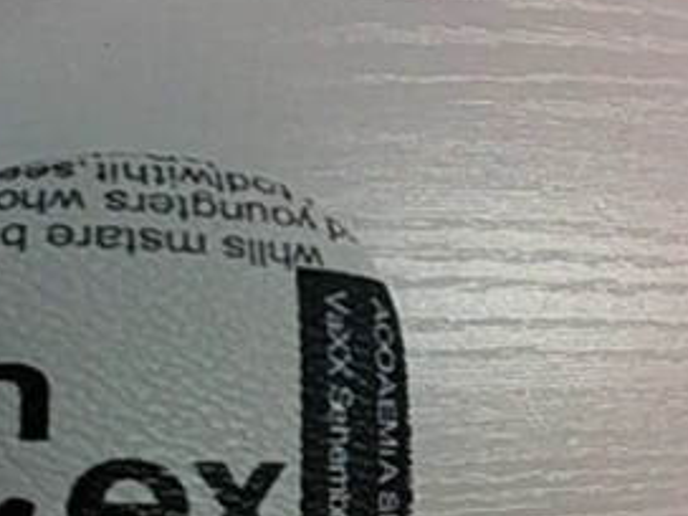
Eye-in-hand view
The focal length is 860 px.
What's the range from the camera to the spot at pixel <679, 218>?
approximately 136 mm
What's the z-distance of the spot at pixel <636, 481> from the camera?
approximately 128 mm
What's the distance to the spot at pixel <491, 436> from the camera position?
approximately 123 mm
how far away is the spot at pixel <314, 142> from the camera in this shot
approximately 123 mm
What is the depth value of the spot at pixel <304, 132>?
approximately 123 mm
Calculate the distance from the spot at pixel <271, 46> to the spot at pixel <314, 142>.
approximately 16 mm
What is the distance between the spot at pixel <562, 168> and the spot at pixel <679, 218>, measured point to point?
approximately 23 mm
The spot at pixel <636, 481> from the spot at pixel <304, 132>, distance?
approximately 73 mm
